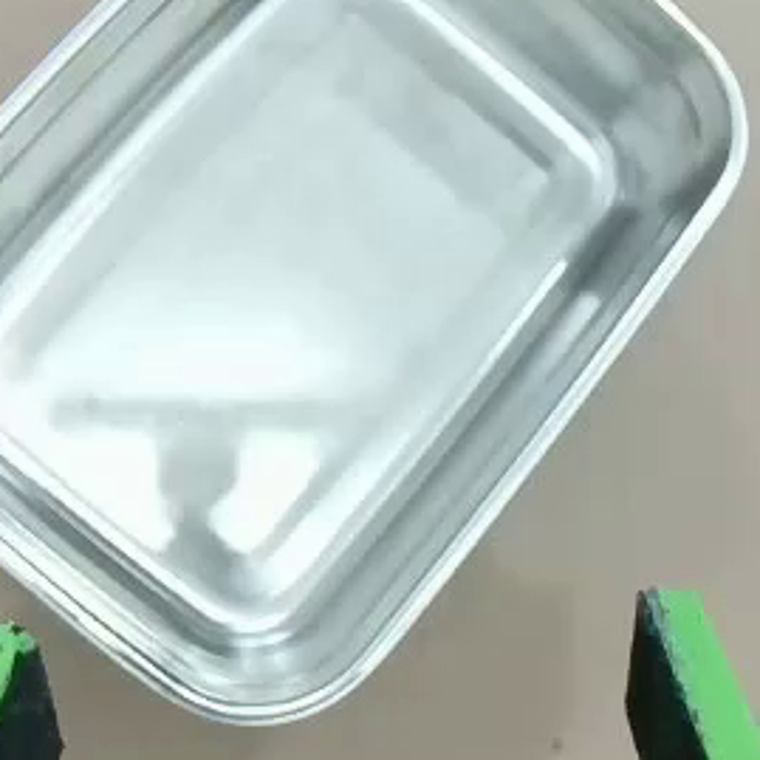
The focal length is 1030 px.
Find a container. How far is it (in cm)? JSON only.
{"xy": [272, 281], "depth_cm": 25.5}
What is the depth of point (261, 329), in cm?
25.3
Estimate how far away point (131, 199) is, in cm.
25.1
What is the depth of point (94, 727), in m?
0.240
